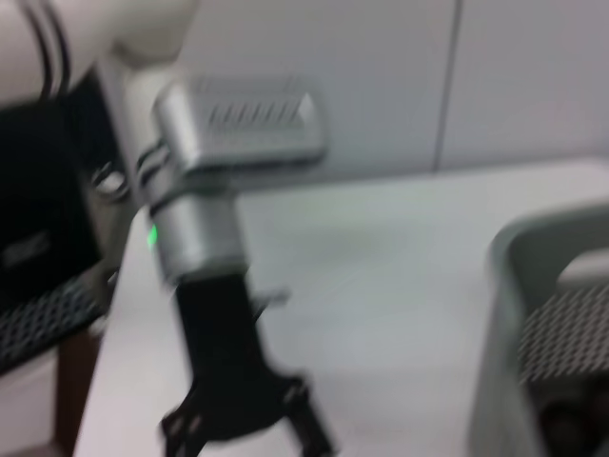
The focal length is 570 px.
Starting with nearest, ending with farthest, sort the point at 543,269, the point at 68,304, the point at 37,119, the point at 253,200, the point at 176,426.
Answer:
the point at 176,426, the point at 543,269, the point at 37,119, the point at 253,200, the point at 68,304

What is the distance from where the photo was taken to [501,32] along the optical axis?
24.65 inches

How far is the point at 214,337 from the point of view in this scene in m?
0.316

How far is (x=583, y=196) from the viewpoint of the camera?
2.224 ft

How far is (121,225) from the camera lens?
1.804 meters

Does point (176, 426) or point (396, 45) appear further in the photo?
point (396, 45)

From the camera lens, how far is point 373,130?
2.298 ft

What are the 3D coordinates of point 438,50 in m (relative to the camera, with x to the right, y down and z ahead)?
(0.140, -0.198, 0.636)

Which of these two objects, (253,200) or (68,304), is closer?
(253,200)

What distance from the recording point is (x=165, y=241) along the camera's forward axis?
1.042 feet

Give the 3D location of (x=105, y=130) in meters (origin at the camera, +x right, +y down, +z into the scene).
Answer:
(-0.753, -0.371, 2.132)

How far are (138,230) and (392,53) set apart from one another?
1.155ft

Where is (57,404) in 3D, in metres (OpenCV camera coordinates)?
(-0.329, 0.224, 0.757)

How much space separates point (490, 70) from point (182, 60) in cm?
34.3

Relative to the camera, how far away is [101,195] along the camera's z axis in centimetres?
188.8

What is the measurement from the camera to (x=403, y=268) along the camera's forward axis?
0.607m

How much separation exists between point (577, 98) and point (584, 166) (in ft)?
0.294

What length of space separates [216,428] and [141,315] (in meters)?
0.300

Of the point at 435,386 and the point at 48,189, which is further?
the point at 48,189

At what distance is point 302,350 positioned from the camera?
537 millimetres

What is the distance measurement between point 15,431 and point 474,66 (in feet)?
2.296

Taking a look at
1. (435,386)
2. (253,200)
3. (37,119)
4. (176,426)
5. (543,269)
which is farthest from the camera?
(253,200)

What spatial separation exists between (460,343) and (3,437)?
1.847 feet
